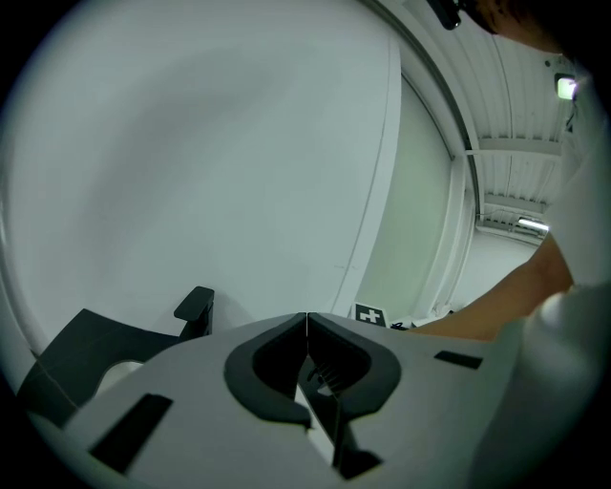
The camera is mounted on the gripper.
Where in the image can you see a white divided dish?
I can't see the white divided dish here.
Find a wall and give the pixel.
(191, 143)
